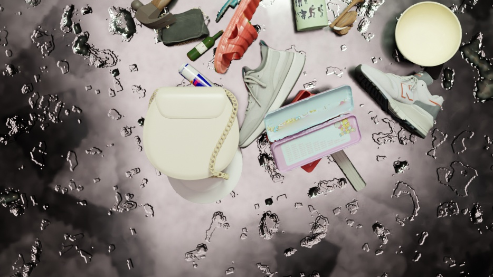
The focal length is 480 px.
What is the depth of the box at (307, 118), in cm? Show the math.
Opposite edges: (266, 125), (350, 90)
Real size across the line of sight ≈ 21.5 cm
Size in pixels = √((350 − 266)² + (125 − 90)²) = 91 px
Depth = focal length × real size ÷ size in pixels = 480 × 21.5 ÷ 91 = 113.4 cm
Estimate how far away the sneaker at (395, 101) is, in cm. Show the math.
Opposite edges: (356, 66), (432, 126)
Real size across the line of sight ≈ 23.1 cm
Size in pixels = √((432 − 356)² + (126 − 66)²) = 97 px
Depth = focal length × real size ÷ size in pixels = 480 × 23.1 ÷ 97 = 114.3 cm
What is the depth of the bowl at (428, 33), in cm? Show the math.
Opposite edges: (394, 33), (462, 33)
Real size across the line of sight ≈ 16.0 cm
Size in pixels = 462 − 394 = 68 px
Depth = focal length × real size ÷ size in pixels = 480 × 16.0 ÷ 68 = 112.9 cm
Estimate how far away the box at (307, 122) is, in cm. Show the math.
Opposite edges: (268, 139), (353, 108)
Real size across the line of sight ≈ 20.1 cm
Size in pixels = √((353 − 268)² + (139 − 108)²) = 90 px
Depth = focal length × real size ÷ size in pixels = 480 × 20.1 ÷ 90 = 107.2 cm
